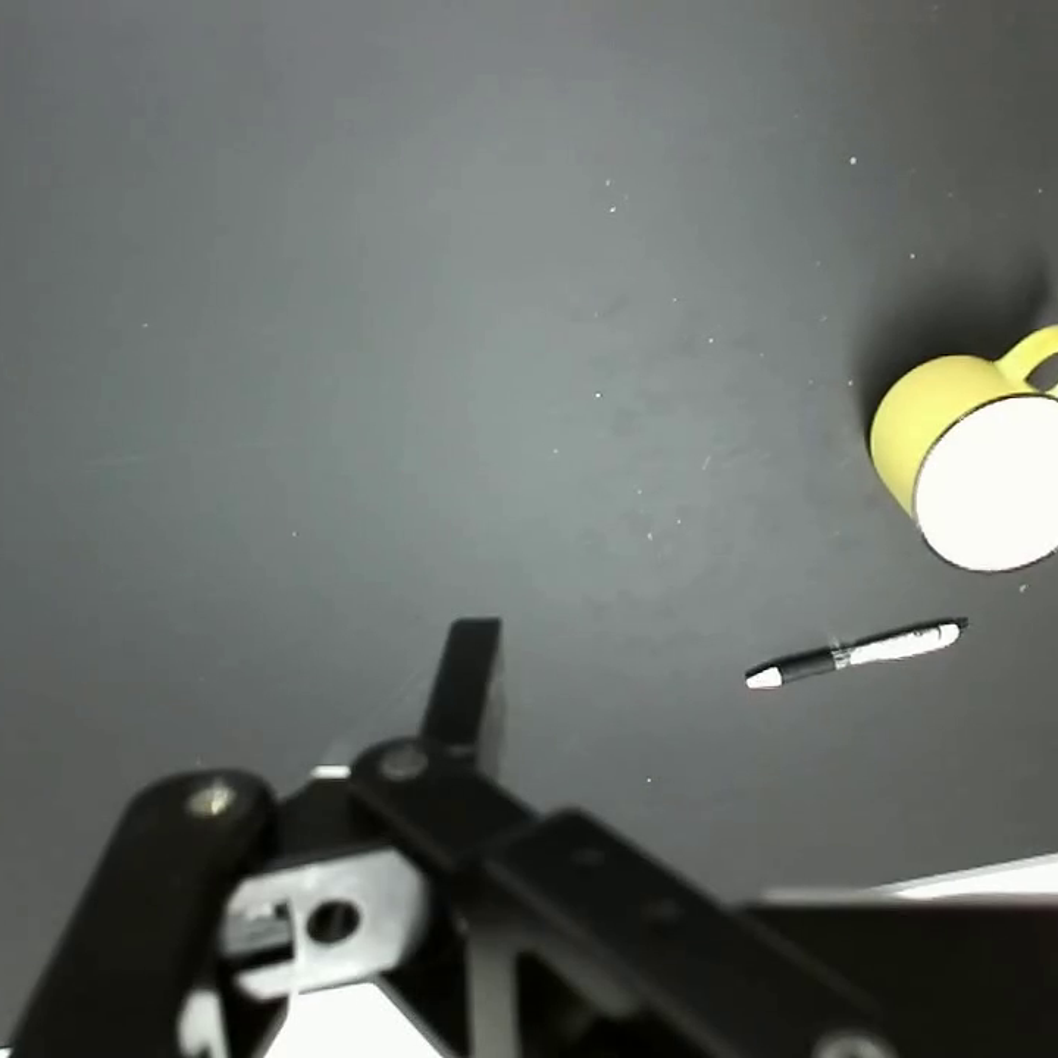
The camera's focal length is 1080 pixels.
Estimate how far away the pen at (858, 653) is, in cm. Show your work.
True size ≈ 13.8 cm
Edges: (746, 681), (964, 628)
Apparent size = √((964 - 746)² + (681 - 628)²) = 224 px
Depth = focal length × true size / apparent size = 1080 × 13.8 / 224 = 66.5 cm
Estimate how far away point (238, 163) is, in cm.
51.2
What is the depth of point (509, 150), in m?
0.521
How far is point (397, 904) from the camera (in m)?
0.115
